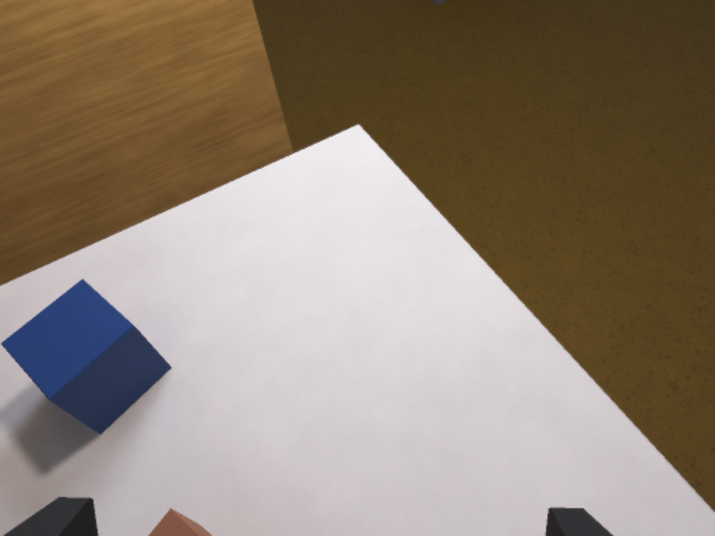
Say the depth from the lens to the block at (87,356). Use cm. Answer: Roughly 26.9 cm from the viewpoint.
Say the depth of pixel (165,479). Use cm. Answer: Roughly 28.0 cm from the viewpoint.
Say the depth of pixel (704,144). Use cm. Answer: Roughly 140.4 cm from the viewpoint.
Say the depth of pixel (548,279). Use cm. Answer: Roughly 121.3 cm from the viewpoint.
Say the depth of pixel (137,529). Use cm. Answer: Roughly 26.7 cm from the viewpoint.
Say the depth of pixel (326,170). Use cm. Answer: Roughly 40.3 cm from the viewpoint.
